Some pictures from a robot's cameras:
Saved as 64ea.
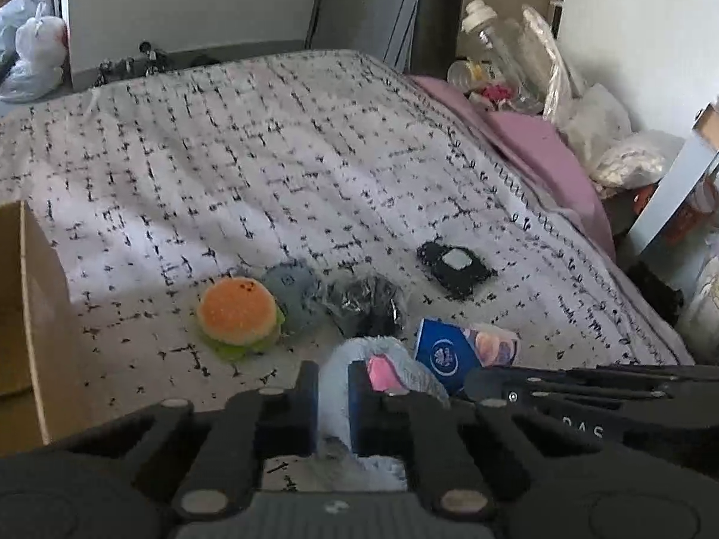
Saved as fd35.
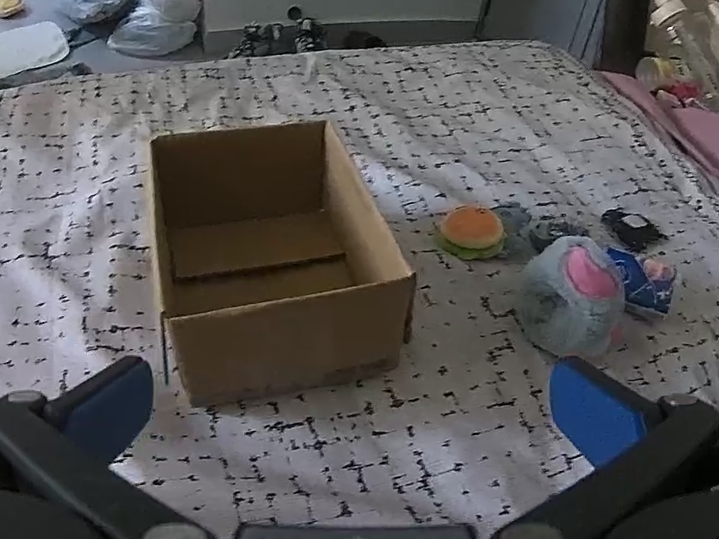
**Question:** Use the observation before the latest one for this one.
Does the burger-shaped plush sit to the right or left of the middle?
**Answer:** left

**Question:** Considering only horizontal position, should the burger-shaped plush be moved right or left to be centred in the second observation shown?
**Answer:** left

